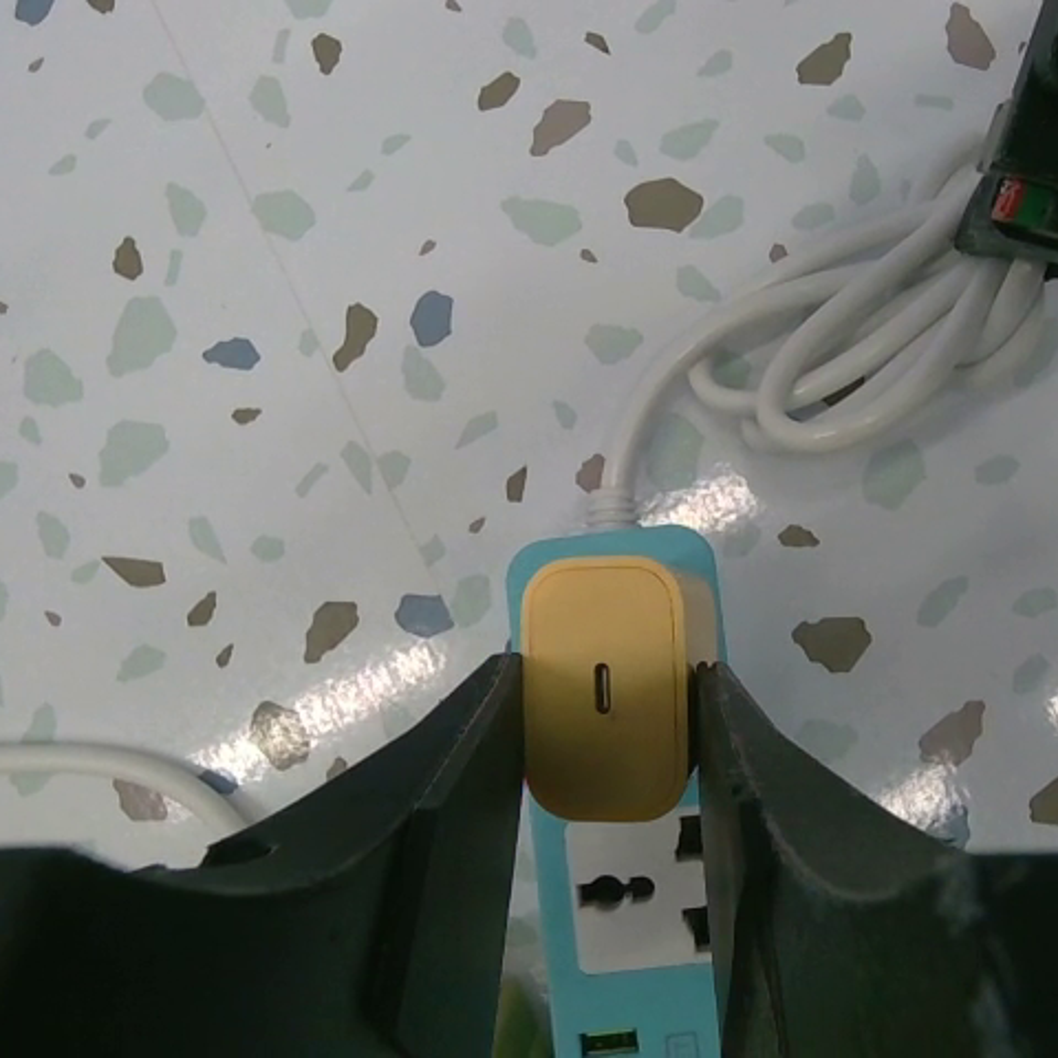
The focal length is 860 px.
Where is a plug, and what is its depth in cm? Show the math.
Pixel: (616, 627)
Edge pixels: (619, 556), (619, 821)
Span in pixels = 821 − 556 = 265 px
Real span ≈ 4.2 cm
Distance from the camera = focal length × real span / span in pixels = 860 × 4.2 / 265 = 13.6 cm
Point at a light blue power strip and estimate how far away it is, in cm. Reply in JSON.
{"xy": [666, 1003], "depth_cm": 17.1}
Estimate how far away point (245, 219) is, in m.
0.24
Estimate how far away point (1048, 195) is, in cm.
11.6
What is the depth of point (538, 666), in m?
0.14
